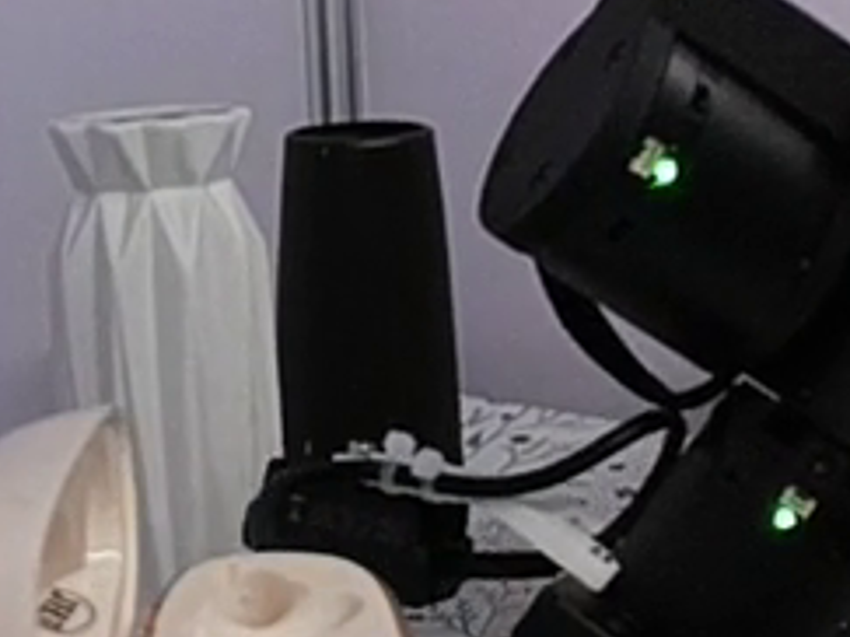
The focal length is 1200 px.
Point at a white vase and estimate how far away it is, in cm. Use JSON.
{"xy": [159, 264], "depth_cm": 39.3}
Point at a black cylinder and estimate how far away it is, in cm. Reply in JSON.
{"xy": [369, 334], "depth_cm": 55.1}
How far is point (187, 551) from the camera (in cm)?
41.1
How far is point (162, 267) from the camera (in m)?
0.393
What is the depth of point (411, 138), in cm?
54.2
